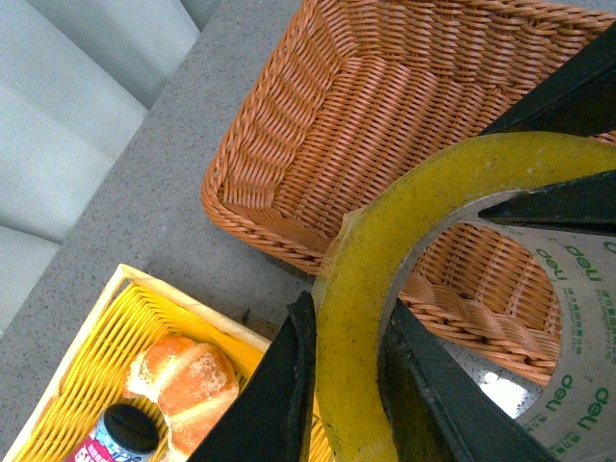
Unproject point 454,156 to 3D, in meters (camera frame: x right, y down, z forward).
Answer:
(0.034, -0.019, 0.089)

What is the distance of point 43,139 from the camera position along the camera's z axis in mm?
334

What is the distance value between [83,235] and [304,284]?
0.786 feet

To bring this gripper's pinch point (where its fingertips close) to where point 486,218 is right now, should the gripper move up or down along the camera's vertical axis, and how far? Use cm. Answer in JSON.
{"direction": "up", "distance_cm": 2.3}

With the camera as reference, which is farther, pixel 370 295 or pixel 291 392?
pixel 370 295

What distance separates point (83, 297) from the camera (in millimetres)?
362

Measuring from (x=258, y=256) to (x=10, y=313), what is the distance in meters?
0.256

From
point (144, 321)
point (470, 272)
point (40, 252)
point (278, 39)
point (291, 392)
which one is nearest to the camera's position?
point (291, 392)

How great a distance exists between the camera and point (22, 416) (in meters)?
0.338

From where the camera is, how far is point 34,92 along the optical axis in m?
0.313

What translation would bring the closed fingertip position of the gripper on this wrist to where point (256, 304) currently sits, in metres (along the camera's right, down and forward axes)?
(-0.053, 0.038, 0.218)

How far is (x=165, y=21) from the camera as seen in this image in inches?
15.91

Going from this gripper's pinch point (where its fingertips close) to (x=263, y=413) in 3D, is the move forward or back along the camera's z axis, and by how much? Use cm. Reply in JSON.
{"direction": "back", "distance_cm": 4.0}

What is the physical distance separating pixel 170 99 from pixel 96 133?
8.7 cm

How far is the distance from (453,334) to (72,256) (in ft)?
1.177

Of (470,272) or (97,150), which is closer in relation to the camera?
(470,272)

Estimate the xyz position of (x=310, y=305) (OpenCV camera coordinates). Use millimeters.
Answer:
(1, 16, 91)

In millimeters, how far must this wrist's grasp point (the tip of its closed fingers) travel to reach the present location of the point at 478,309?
188

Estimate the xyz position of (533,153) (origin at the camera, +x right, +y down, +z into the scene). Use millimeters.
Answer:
(53, -19, 89)

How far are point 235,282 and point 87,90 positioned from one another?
0.228 meters

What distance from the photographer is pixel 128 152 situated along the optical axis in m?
0.409

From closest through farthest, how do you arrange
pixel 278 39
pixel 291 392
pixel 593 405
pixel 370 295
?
pixel 291 392 → pixel 370 295 → pixel 593 405 → pixel 278 39

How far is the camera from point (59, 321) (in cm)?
36.0

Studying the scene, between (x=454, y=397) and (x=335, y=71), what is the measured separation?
0.338 meters

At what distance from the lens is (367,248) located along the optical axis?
0.285 feet

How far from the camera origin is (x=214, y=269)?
0.339 m

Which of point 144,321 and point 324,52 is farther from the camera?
point 324,52
